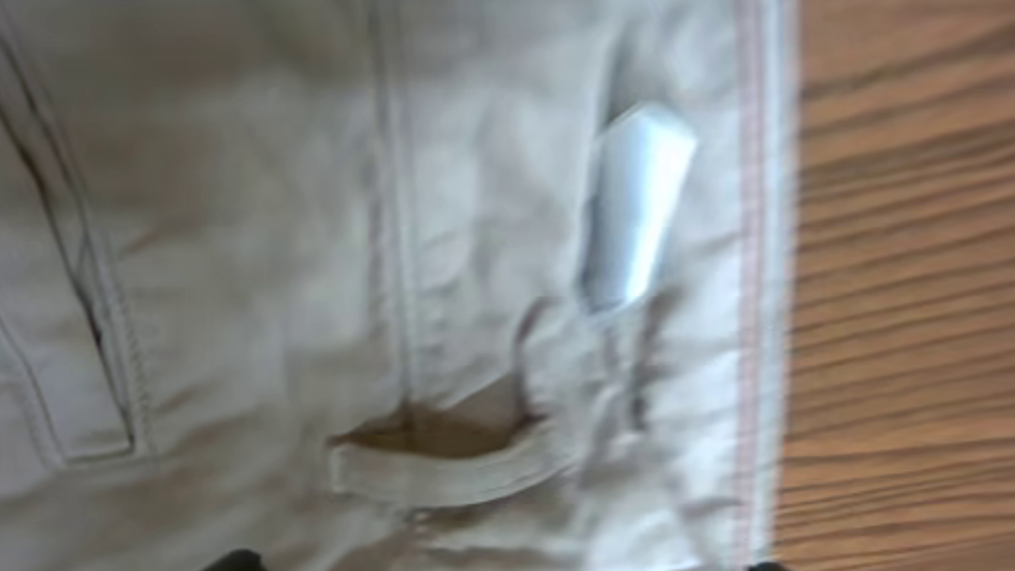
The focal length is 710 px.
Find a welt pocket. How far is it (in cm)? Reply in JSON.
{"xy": [57, 329], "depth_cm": 17.0}
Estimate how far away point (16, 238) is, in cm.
16.1
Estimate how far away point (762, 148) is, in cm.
18.1
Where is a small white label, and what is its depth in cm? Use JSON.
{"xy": [637, 197], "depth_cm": 18.1}
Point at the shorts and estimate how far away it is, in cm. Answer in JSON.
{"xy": [247, 275], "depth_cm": 17.2}
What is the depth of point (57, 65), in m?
0.150
